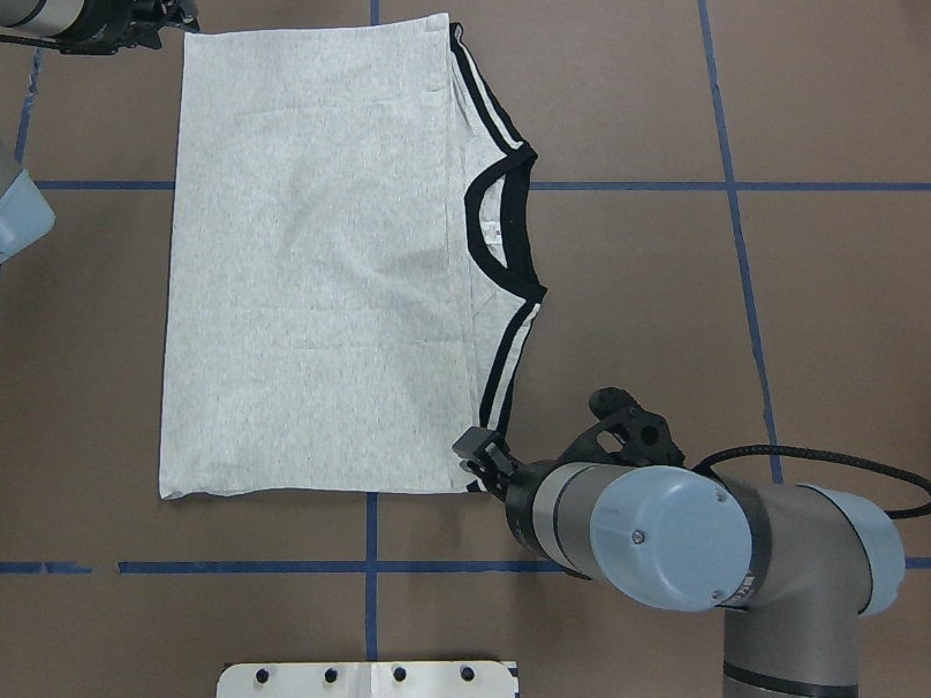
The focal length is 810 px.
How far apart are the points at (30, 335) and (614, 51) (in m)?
0.73
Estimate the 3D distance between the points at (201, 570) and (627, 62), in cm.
73.6
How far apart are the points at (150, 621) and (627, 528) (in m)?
0.49
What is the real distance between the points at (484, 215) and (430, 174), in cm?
7.6
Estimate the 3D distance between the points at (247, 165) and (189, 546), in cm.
40.5
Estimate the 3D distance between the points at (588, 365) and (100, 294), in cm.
51.5
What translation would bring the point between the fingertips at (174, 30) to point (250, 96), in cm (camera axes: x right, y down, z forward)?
5.4, 3.7, 12.3
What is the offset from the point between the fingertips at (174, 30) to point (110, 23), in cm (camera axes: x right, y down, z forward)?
-1.2, 4.1, -14.7
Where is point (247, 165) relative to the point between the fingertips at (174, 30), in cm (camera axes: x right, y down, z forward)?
5.5, 12.0, 9.6
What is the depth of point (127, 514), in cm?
77.0
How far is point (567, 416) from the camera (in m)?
0.82
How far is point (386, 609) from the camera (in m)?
0.74
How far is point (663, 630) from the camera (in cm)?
73.9
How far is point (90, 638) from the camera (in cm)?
73.2
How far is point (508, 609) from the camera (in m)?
0.74
